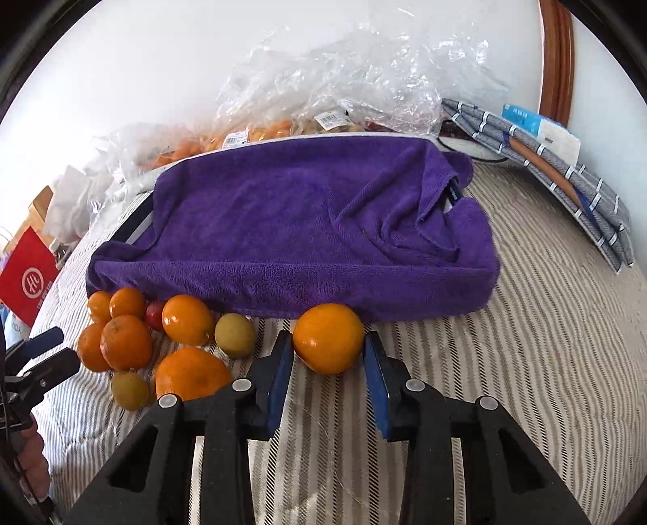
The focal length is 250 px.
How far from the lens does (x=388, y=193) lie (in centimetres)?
20.9

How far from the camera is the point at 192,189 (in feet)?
0.908

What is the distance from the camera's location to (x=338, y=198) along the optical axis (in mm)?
210

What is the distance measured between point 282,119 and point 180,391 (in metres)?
0.391

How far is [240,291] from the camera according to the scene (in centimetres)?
13.5

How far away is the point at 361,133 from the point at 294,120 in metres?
0.128

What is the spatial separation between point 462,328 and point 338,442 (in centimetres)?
9.4

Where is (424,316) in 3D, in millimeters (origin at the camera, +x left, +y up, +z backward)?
(-53, -23, -128)

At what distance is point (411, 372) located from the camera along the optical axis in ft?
0.382

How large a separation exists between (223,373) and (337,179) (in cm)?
19.8

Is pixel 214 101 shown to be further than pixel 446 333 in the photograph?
Yes

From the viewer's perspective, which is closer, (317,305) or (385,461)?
(385,461)

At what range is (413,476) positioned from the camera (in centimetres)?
4.0

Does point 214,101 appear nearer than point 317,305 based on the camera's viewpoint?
No

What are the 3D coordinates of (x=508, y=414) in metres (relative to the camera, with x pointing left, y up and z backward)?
(-0.055, -0.043, -0.051)

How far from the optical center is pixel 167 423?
50 millimetres

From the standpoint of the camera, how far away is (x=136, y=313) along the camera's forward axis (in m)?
0.142

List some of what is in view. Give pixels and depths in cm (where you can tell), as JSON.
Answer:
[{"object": "purple towel", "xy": [307, 226], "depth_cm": 19.5}, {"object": "red bag", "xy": [26, 279]}]
